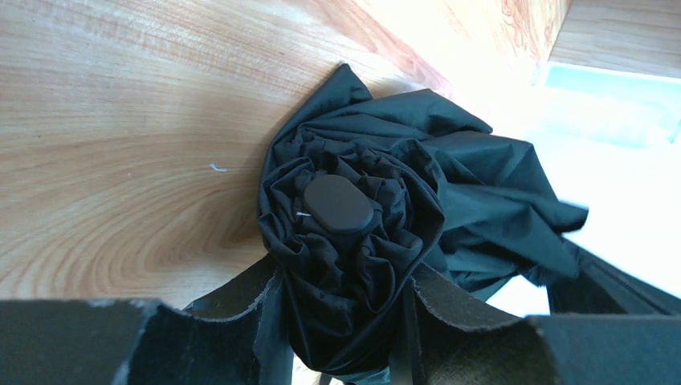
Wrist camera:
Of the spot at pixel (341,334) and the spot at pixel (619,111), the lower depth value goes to the spot at pixel (341,334).
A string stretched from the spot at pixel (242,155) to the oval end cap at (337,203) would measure 3.9 centimeters.
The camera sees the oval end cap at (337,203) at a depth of 10.8 centimeters.
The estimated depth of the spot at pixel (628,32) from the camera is 52.4 centimeters.
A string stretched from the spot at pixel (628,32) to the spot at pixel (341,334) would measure 67.0 centimeters.
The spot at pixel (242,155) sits 12.0 centimeters from the camera.
